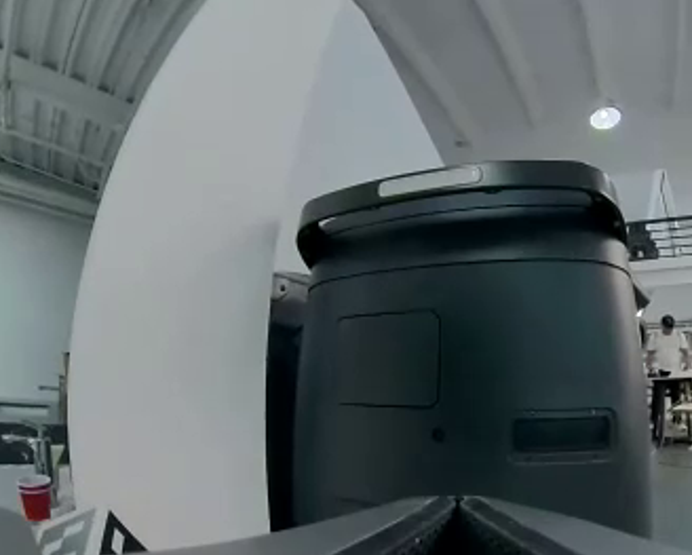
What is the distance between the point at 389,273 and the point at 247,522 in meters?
0.396

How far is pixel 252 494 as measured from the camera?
390mm

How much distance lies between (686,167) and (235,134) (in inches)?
257.40

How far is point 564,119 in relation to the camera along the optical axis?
4.533 meters

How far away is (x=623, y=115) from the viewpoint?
382.6 cm

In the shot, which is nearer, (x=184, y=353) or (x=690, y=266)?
(x=184, y=353)

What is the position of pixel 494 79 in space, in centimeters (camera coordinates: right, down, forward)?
(207.3, -324.9, 443.0)

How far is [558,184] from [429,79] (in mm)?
5444

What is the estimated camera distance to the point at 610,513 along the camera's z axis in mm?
207

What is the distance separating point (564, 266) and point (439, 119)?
5864mm

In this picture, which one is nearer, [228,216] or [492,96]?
[228,216]

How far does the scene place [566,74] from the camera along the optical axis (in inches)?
152.19

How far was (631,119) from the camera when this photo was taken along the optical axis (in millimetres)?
3759

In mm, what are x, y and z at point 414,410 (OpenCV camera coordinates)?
(77, 162, 362)

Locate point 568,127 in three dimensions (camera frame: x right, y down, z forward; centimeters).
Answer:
(358.6, -283.2, 454.3)

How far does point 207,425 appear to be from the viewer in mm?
383

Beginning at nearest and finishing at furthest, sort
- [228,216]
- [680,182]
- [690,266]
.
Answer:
1. [228,216]
2. [690,266]
3. [680,182]

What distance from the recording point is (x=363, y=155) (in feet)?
7.442

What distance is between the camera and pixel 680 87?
2898 millimetres

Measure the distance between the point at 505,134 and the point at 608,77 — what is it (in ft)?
7.049

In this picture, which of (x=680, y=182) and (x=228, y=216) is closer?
(x=228, y=216)

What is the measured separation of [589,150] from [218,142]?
629.9 centimetres

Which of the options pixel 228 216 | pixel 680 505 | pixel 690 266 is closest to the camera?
pixel 228 216
